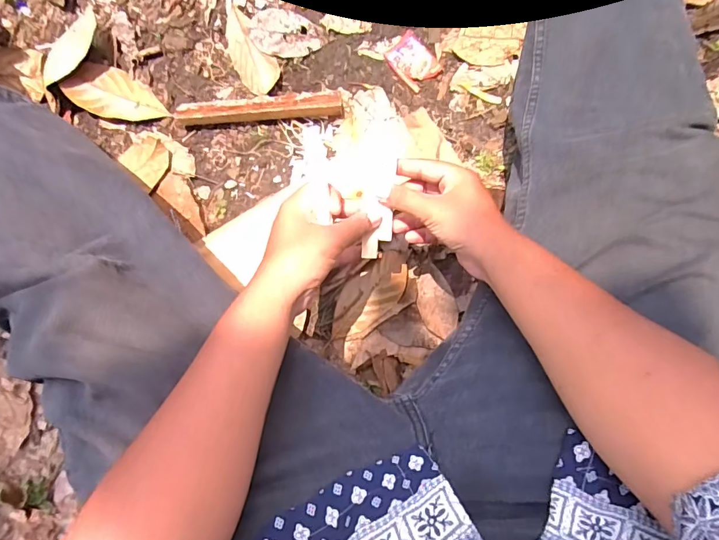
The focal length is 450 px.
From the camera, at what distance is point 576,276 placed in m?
0.33

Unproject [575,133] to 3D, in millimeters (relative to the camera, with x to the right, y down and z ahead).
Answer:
(214, -134, 435)

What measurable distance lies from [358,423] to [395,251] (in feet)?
0.83

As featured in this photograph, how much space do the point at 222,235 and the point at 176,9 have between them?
0.33m

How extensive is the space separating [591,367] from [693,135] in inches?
9.79

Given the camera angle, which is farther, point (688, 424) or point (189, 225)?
point (189, 225)

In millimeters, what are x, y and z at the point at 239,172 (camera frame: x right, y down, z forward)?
(-164, -134, 623)

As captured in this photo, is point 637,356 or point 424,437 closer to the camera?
point 637,356

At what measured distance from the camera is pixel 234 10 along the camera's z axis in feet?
2.04

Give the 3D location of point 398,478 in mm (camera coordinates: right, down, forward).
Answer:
(28, 147, 315)

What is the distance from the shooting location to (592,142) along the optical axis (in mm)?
410

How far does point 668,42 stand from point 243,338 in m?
0.49

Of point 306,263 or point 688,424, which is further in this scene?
point 306,263

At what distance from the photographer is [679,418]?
0.814 ft

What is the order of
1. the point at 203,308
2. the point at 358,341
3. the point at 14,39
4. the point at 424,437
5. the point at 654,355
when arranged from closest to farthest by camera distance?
1. the point at 654,355
2. the point at 424,437
3. the point at 203,308
4. the point at 358,341
5. the point at 14,39

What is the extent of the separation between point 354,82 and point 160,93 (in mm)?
271

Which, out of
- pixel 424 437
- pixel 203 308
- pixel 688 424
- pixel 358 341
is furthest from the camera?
pixel 358 341

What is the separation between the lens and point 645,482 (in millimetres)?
266

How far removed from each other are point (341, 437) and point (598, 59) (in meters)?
0.46

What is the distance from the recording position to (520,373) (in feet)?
1.19

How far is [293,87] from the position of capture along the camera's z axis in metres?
0.63

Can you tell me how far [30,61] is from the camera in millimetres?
645

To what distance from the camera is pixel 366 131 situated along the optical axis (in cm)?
60.0
